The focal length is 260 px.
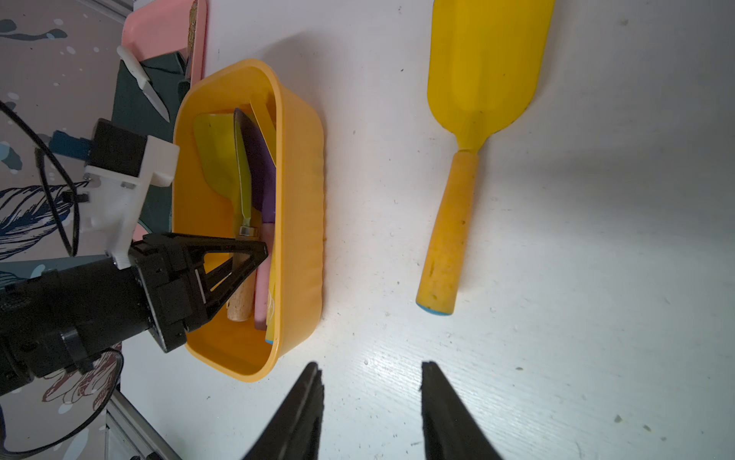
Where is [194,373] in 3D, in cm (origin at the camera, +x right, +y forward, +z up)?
(-24.3, 36.3, -19.1)

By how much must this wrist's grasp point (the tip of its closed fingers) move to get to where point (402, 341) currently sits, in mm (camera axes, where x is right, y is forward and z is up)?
(28, 113, -34)

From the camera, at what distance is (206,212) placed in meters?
0.286

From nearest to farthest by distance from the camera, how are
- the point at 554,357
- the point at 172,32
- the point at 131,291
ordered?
the point at 554,357 → the point at 131,291 → the point at 172,32

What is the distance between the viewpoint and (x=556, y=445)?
158mm

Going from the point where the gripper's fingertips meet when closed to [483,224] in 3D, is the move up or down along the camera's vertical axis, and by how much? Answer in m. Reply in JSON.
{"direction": "up", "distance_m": 0.053}

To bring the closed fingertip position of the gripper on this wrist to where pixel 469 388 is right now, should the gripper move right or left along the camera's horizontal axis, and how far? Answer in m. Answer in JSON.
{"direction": "right", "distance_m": 0.072}

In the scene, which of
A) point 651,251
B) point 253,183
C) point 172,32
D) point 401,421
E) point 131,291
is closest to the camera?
point 651,251

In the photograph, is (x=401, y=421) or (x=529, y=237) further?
(x=401, y=421)

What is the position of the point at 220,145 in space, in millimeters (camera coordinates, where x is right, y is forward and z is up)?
(-152, 268, 81)

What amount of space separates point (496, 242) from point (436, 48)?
130 millimetres

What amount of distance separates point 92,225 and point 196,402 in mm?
295

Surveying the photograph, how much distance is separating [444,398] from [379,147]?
0.182 m

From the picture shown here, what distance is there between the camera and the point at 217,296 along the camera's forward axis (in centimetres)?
21.0

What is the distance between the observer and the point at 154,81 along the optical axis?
40.8 centimetres

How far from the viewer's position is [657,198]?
13.6 cm

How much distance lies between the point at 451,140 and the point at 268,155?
0.549ft

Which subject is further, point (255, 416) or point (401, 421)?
point (255, 416)

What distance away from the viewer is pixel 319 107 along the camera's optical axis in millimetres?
251

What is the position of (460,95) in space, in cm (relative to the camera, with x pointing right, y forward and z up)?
(6.4, 17.6, 8.5)

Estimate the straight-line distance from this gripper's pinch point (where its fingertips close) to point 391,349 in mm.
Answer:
127

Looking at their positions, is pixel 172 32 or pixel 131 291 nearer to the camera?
pixel 131 291

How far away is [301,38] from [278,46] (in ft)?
0.113

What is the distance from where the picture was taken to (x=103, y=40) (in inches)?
18.63

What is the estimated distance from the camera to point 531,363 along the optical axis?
165 mm

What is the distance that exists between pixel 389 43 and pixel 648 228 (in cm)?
21.0

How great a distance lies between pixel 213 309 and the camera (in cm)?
20.8
